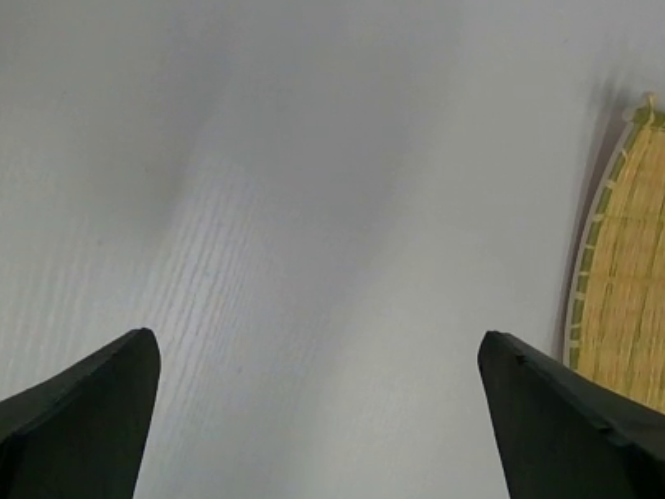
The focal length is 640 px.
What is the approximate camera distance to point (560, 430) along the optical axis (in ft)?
0.328

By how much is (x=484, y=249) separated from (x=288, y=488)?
0.174 meters

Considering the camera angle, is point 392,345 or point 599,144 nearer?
point 392,345

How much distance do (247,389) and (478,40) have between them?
0.222 meters

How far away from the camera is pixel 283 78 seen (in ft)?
1.020

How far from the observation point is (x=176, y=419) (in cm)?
31.9

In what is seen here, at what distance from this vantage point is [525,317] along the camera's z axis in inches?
15.35

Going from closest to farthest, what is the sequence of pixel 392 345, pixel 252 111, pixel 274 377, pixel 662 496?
pixel 662 496, pixel 252 111, pixel 274 377, pixel 392 345

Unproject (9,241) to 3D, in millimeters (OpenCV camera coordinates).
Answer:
(-141, -3, 278)

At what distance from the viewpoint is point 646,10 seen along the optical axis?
15.17 inches

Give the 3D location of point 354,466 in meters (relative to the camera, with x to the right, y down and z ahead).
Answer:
(0.013, 0.124, 0.363)

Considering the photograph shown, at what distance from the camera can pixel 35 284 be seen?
28.5 centimetres

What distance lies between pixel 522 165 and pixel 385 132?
90 millimetres

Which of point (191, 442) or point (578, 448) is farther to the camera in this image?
point (191, 442)

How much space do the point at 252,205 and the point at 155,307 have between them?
0.222ft

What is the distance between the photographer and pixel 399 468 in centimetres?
37.4

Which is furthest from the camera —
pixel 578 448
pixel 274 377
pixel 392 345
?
pixel 392 345

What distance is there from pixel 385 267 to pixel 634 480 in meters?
0.273

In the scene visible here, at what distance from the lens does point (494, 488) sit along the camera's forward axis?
404 millimetres

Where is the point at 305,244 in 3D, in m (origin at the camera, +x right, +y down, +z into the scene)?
(-0.014, -0.002, 0.329)

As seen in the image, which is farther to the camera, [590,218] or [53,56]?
[590,218]

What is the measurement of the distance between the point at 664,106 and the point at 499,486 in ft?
0.861

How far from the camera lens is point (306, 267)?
0.332 meters
